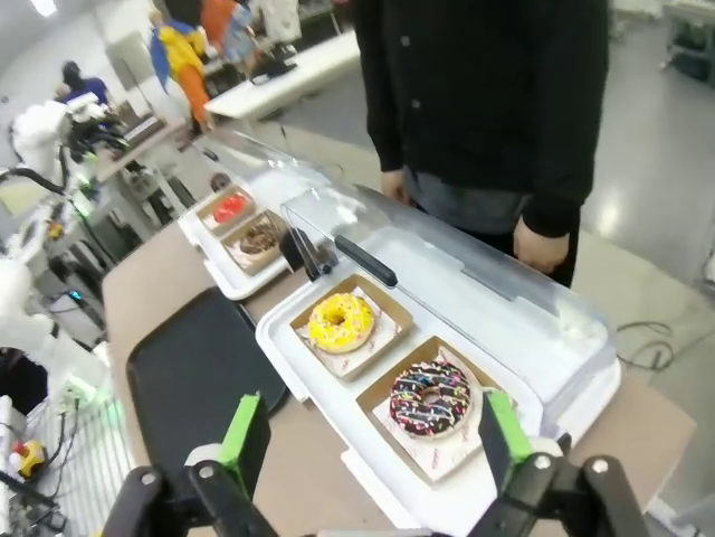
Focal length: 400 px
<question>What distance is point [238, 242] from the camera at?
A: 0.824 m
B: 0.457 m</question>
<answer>A: 0.824 m</answer>
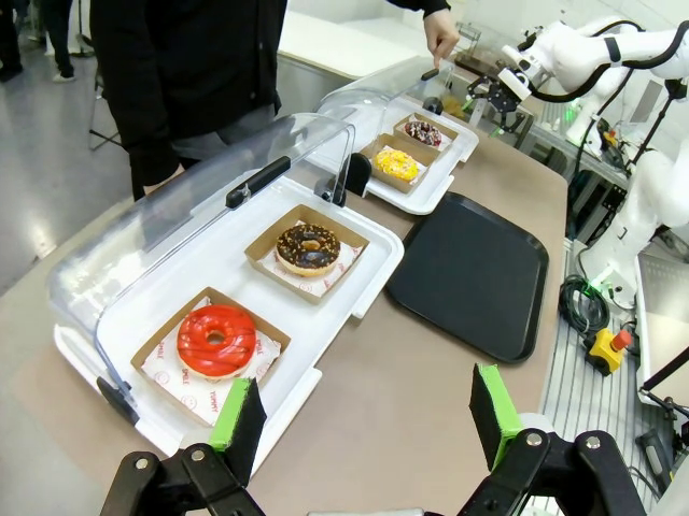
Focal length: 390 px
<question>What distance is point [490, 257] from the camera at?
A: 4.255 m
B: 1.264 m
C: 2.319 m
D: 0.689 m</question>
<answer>D: 0.689 m</answer>
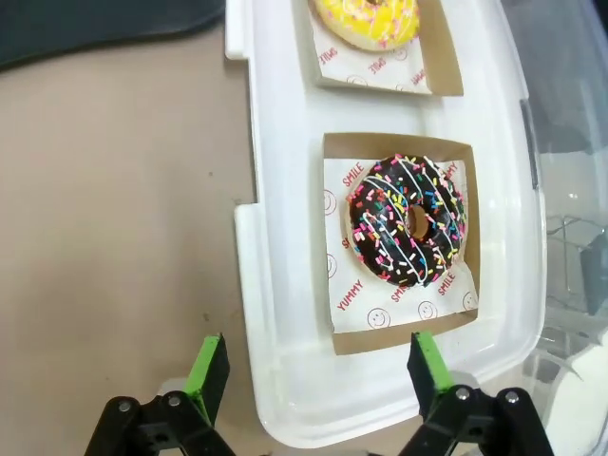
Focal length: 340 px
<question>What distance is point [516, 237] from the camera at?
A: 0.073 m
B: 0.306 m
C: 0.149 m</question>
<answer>B: 0.306 m</answer>
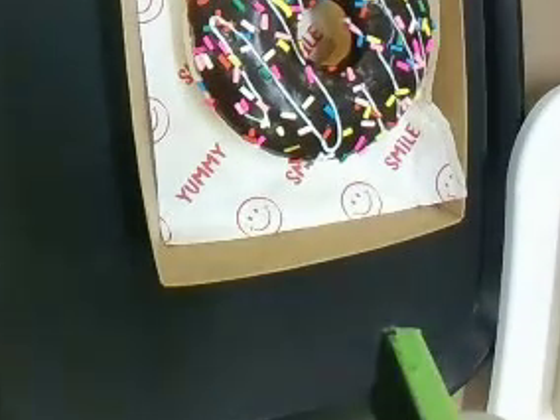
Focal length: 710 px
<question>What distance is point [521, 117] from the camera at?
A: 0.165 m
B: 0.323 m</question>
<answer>B: 0.323 m</answer>
